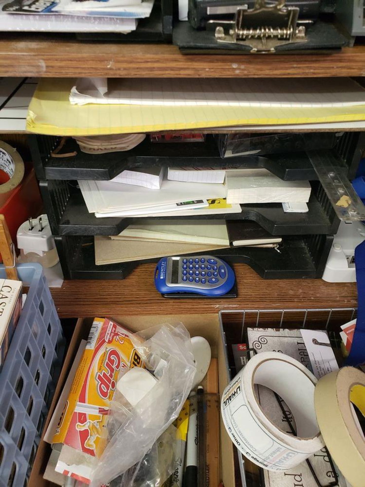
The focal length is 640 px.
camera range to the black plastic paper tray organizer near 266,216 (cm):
74
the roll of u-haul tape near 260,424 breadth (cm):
12
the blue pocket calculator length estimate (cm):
10
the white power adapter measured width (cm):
4
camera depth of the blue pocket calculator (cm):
78
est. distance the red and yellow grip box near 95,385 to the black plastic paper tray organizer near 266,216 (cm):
27
